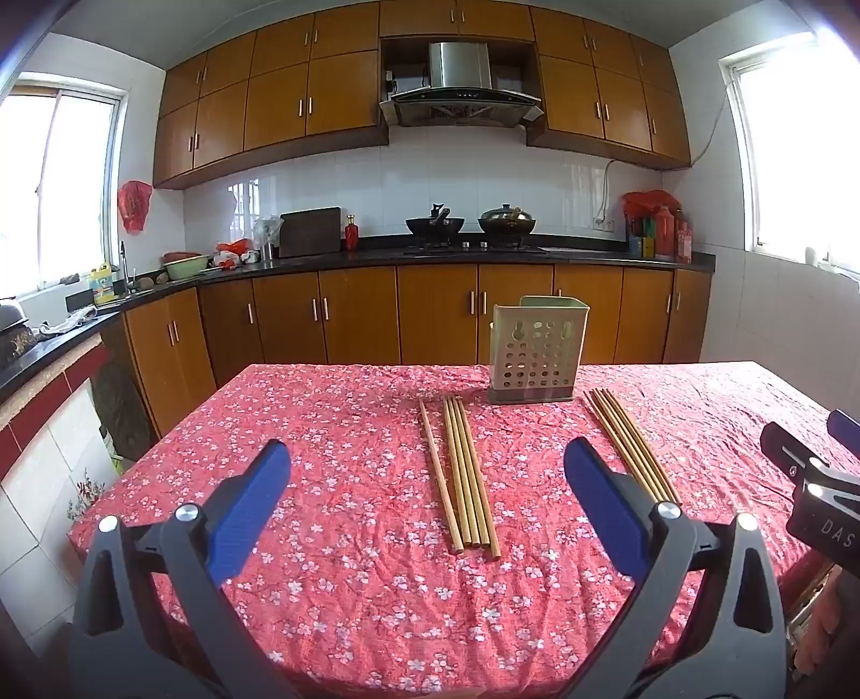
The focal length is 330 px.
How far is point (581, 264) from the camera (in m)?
1.473
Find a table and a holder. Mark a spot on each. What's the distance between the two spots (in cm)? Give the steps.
Table: at (350, 592), depth ~ 18.9 cm
Holder: at (535, 350), depth ~ 42.7 cm
Difference in the image plane ~ 26.7 cm
Depth difference = 42.7 - 18.9 = 23.8 cm
Distance = sqrt(difference in the image plane**2 + depth difference**2) = sqrt(26.7**2 + 23.8**2) = 35.8 cm
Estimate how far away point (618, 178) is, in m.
1.803
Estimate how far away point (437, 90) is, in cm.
126.8
